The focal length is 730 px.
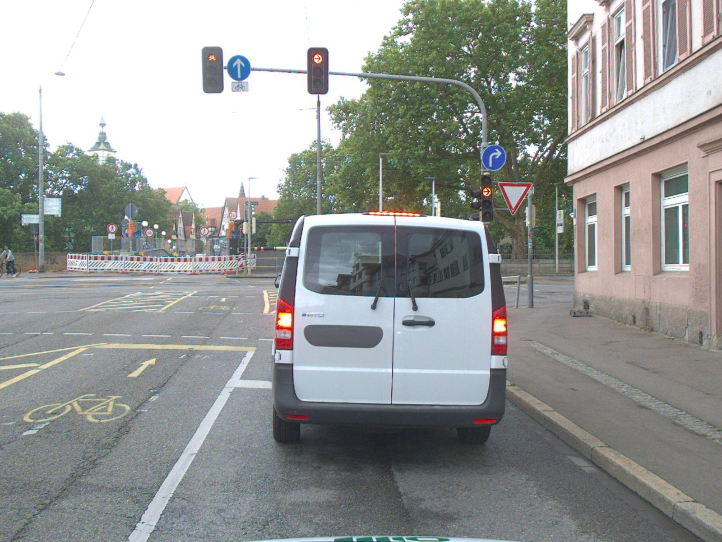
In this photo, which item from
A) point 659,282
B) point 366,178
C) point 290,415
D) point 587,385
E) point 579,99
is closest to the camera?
point 290,415

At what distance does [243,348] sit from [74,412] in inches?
193

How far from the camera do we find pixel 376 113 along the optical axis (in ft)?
142

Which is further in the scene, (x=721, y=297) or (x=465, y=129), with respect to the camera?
(x=465, y=129)

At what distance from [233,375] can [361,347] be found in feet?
14.5

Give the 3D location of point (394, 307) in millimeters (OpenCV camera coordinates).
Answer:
(250, 256, 5432)

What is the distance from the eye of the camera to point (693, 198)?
12.4 metres

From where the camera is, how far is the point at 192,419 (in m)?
6.98

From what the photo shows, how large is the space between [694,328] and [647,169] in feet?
11.5

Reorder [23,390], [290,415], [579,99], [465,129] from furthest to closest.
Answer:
[465,129], [579,99], [23,390], [290,415]

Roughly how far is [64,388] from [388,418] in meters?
4.68

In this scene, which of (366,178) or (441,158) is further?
(366,178)

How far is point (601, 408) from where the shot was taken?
7.37 meters

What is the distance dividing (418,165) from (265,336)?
29.8m

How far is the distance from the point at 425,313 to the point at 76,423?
351cm

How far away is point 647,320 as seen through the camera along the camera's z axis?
14466 mm

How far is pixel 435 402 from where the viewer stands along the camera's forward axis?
549 cm

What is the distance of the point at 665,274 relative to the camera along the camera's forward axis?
13.8 meters

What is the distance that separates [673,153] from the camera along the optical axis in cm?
1315

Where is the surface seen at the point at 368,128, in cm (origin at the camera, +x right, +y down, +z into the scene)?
(44, -827, 4421)

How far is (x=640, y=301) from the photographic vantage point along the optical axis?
1491 cm

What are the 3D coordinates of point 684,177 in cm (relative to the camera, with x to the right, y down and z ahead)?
(589, -162, 1333)

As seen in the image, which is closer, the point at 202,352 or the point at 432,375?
the point at 432,375
